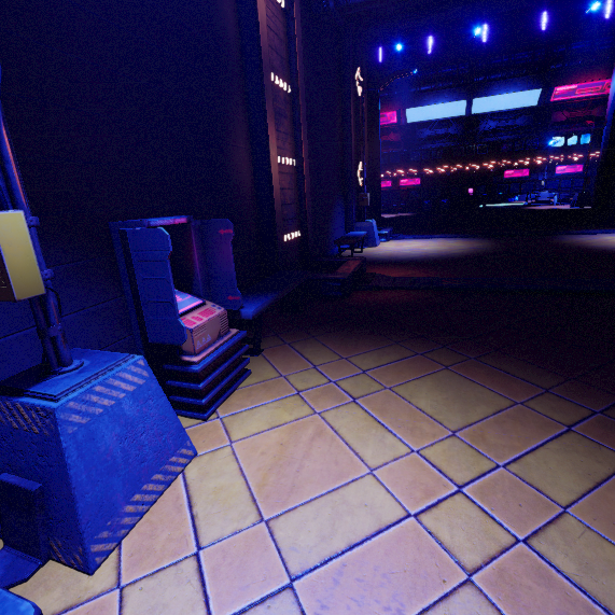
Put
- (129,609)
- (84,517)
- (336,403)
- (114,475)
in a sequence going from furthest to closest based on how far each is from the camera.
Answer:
(336,403), (114,475), (84,517), (129,609)

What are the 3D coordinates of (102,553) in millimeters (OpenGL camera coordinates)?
(-1269, -1517, -2137)

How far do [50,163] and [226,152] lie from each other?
3.33 metres

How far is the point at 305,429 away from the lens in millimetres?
3254

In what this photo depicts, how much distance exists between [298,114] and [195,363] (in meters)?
7.39

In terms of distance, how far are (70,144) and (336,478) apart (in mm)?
3977

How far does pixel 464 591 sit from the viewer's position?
190 centimetres

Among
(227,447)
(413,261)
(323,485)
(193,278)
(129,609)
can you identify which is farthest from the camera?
(413,261)

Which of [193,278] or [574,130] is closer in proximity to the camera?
[193,278]

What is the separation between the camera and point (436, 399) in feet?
11.8

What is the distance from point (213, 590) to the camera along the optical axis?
1.96 meters

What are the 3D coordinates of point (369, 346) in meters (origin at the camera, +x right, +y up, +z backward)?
(0.88, -0.54, -4.92)

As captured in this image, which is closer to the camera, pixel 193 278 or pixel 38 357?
pixel 38 357

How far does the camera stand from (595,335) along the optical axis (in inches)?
190

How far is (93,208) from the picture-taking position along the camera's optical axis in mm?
3620

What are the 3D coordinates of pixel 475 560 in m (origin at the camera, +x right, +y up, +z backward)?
(0.97, -1.46, -2.05)

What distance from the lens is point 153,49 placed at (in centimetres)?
431

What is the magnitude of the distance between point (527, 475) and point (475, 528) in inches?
27.2

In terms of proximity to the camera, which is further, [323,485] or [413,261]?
[413,261]

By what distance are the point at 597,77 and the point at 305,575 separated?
115 ft

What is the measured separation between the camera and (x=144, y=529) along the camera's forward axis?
7.67ft

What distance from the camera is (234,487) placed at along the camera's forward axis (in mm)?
2641

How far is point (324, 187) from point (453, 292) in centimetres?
665
